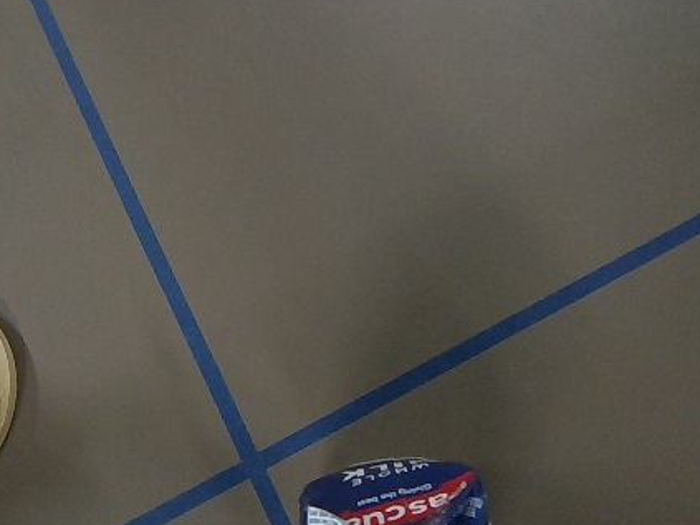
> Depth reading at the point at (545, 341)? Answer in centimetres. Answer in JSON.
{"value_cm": 44}
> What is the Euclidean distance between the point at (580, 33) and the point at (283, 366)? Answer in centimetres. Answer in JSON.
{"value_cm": 28}
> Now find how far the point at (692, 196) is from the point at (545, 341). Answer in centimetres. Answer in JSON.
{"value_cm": 12}
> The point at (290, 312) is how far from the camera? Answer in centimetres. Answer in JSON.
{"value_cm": 45}
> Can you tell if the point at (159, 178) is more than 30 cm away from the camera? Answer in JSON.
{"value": true}
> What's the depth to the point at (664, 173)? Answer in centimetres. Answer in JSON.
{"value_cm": 47}
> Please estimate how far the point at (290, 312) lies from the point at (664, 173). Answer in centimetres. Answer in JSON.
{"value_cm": 24}
